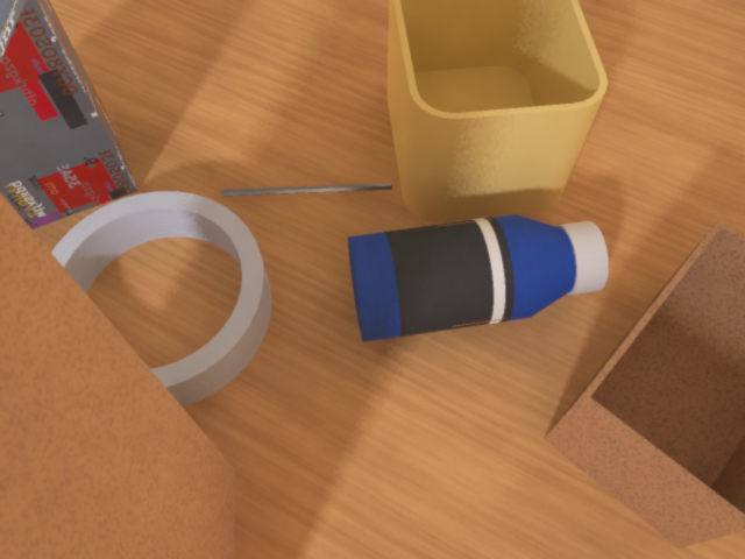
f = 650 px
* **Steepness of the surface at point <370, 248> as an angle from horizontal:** 16 deg
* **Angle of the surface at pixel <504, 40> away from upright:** 0 deg
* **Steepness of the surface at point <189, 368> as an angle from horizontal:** 0 deg
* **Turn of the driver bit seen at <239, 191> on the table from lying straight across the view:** 3 deg
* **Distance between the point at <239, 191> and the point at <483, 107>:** 13 centimetres
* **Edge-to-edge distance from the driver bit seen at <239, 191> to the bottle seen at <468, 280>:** 4 centimetres
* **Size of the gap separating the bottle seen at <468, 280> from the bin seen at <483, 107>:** 2 centimetres
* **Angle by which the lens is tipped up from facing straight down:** 28 deg
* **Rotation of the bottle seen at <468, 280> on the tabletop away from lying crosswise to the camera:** 9 deg
